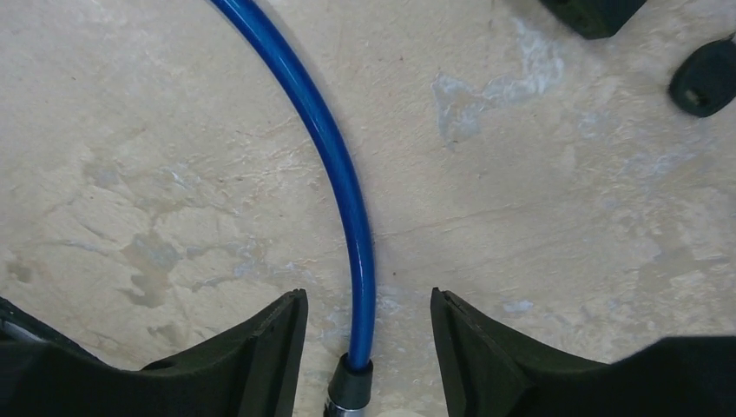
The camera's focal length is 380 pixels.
Would a line sliding down from the top of the photo reach the small key at pixel (704, 80) before the black padlock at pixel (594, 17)? -> no
A gripper heading camera-right to come level with the black padlock halts here. Which error is this, overshot or stopped short? -> stopped short
Sorting detections by x ascending, would the black padlock come before or after an object sitting exactly at the image centre? -> after
If the arm reached for the image centre instead of the small key at pixel (704, 80), which way would it be off from the small key at pixel (704, 80), left or right? -> left
